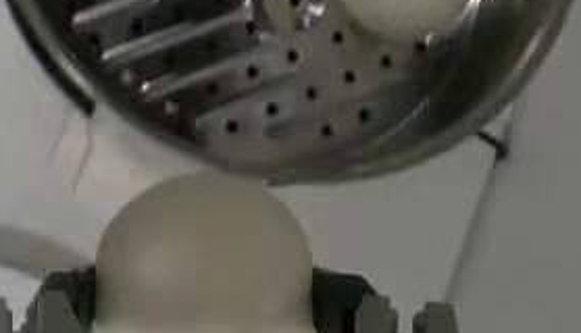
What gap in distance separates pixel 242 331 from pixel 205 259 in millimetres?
25

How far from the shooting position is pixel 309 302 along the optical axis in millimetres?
231

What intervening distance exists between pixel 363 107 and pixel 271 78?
0.055m

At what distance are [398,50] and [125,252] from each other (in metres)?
0.233

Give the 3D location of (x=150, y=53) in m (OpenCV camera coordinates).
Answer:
(-0.075, -0.060, 0.355)

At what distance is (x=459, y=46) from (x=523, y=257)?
0.803ft

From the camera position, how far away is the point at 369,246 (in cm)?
55.1

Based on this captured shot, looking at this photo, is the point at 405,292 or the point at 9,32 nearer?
the point at 9,32

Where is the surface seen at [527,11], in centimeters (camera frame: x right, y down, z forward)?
(11.8, -7.9, 36.6)

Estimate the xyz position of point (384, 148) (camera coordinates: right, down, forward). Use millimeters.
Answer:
(44, -9, 351)

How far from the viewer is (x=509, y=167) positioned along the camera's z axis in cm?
58.7

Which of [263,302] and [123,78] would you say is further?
[123,78]

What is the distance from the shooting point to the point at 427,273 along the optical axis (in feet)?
1.856

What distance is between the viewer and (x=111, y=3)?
0.347 m

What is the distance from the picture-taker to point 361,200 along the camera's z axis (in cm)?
55.0

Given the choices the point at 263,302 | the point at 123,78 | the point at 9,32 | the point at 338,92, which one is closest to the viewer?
the point at 263,302

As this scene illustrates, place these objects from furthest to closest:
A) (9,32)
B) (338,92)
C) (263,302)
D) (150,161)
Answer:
(9,32), (338,92), (150,161), (263,302)

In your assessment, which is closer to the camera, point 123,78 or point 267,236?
point 267,236

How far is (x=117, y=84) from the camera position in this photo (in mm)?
349

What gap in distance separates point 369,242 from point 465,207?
3.37 inches

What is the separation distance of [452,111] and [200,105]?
0.420 feet

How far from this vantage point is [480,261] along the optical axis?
575mm

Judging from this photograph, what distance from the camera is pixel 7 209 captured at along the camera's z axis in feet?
1.505
